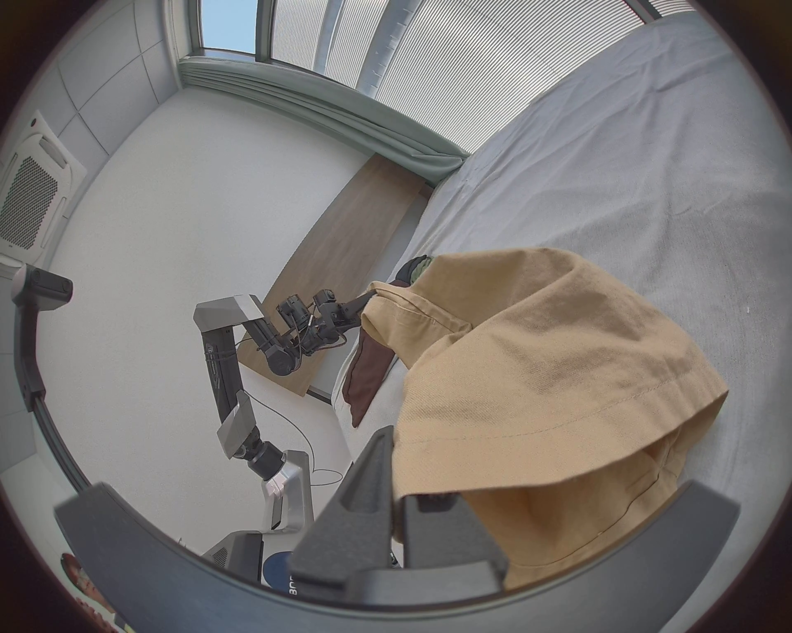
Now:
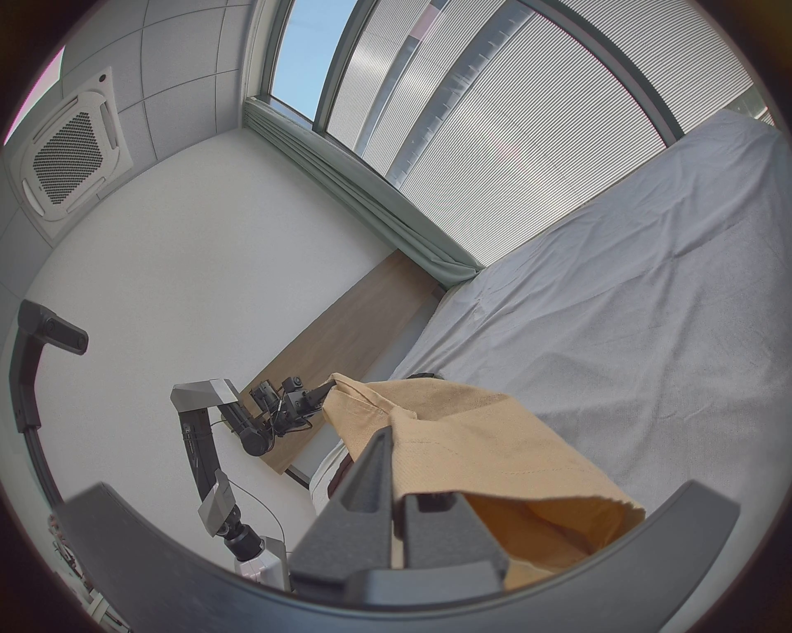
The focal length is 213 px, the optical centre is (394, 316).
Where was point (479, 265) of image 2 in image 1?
[465, 153]
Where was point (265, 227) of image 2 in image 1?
[231, 168]
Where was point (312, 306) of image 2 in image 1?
[298, 229]
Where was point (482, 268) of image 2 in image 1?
[467, 156]
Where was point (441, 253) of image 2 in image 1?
[421, 147]
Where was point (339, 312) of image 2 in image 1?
[325, 227]
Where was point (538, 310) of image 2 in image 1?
[524, 165]
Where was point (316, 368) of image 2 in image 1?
[314, 286]
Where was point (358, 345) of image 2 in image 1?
[351, 255]
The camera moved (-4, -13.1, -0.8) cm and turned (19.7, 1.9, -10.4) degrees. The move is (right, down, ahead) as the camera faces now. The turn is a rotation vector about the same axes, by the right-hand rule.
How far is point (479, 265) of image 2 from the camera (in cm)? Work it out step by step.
Same point in image 1: (465, 153)
Lens distortion: too large to triangulate
Depth ≈ 127.3 cm
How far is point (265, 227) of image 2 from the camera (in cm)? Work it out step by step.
Same point in image 1: (231, 168)
Lens distortion: too large to triangulate
Depth ≈ 119.9 cm
